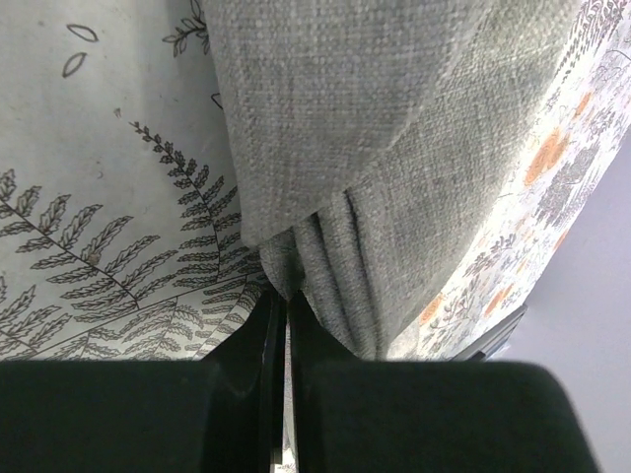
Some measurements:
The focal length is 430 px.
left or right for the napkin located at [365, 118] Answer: right
